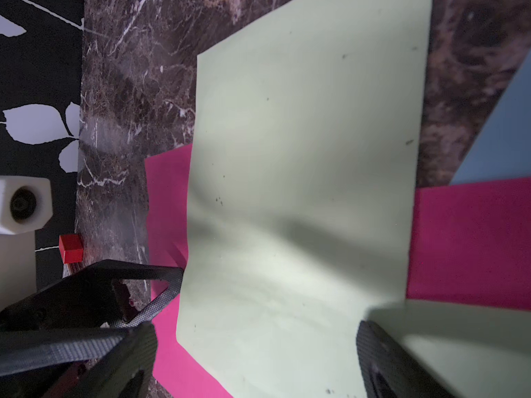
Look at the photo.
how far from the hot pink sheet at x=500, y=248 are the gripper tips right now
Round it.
9 centimeters
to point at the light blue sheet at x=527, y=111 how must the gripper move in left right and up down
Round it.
right 8 centimeters and up 8 centimeters
